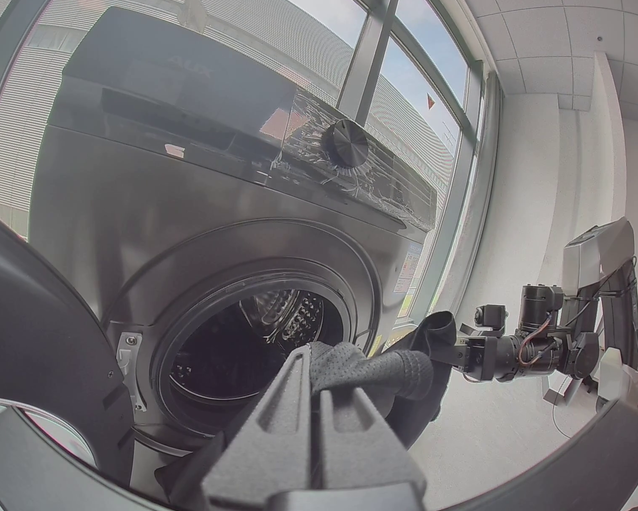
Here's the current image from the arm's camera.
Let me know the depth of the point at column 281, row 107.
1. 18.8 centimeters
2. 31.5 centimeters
1
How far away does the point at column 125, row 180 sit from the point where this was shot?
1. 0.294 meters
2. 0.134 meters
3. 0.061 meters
2
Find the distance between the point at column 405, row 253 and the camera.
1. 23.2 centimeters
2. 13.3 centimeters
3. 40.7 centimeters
3
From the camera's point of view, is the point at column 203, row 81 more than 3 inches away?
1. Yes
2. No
1
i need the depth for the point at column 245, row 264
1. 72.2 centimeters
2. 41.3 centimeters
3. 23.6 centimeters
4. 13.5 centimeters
3
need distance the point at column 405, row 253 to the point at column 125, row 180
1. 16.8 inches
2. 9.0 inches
1
